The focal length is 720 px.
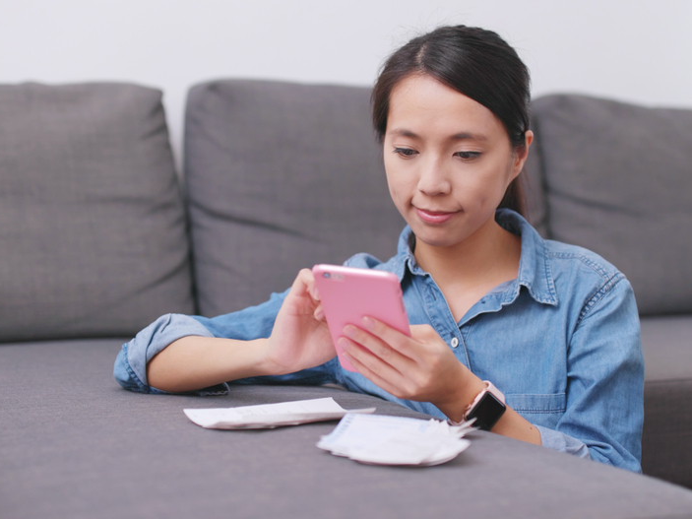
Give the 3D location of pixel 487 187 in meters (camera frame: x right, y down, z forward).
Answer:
(0.19, -0.10, 0.97)

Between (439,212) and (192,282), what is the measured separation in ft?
2.64

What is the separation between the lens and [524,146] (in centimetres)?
106

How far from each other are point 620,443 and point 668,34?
1872 mm

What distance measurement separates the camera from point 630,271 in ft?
5.97

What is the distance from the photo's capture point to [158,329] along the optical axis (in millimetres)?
1008

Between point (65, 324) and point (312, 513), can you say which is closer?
point (312, 513)

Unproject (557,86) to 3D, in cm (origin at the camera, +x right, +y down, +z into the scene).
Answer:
(65, -53, 223)

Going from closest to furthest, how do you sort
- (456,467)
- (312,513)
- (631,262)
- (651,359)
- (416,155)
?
(312,513), (456,467), (416,155), (651,359), (631,262)

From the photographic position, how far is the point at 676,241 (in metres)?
1.87

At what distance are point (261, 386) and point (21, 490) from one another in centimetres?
50

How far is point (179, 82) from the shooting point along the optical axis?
1828mm

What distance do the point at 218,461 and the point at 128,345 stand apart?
373 mm

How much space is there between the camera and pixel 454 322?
3.43 feet

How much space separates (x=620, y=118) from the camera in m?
1.94

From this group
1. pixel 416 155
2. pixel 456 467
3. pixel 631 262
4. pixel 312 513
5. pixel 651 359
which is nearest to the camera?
pixel 312 513

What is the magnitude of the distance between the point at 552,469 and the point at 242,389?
1.64ft

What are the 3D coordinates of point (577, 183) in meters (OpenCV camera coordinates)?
(0.59, -0.19, 1.87)

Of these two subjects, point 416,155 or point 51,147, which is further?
point 51,147

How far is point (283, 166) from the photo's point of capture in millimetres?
1599

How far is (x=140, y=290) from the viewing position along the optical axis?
1475 millimetres

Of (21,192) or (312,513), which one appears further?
(21,192)

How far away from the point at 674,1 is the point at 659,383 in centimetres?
159
